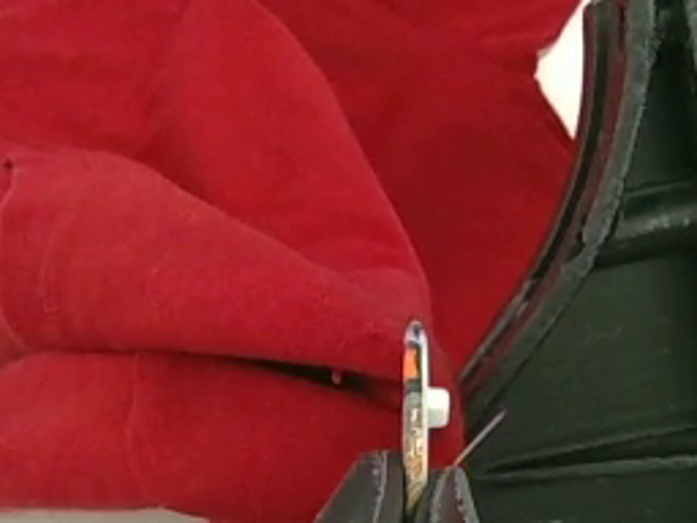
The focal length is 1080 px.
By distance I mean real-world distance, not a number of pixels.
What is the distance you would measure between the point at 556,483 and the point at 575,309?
30 millimetres

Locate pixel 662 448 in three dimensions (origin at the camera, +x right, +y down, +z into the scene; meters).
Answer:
(0.053, 0.031, 0.174)

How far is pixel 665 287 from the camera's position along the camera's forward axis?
17.1 centimetres

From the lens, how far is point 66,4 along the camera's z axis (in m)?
0.413

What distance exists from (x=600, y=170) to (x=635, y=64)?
0.056 ft

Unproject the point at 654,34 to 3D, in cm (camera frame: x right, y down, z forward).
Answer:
(4.6, -3.4, 16.0)

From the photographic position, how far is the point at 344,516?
4.57 inches

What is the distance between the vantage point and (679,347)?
171mm

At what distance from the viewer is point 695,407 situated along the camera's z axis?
0.563 ft

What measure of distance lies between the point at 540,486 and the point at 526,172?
28.9 cm

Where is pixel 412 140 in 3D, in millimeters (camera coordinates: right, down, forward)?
(27, -49, 444)

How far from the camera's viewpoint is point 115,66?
16.08 inches

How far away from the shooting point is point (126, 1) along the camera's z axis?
421 mm

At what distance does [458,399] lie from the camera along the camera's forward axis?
0.182m

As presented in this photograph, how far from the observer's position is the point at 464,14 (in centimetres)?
47.1
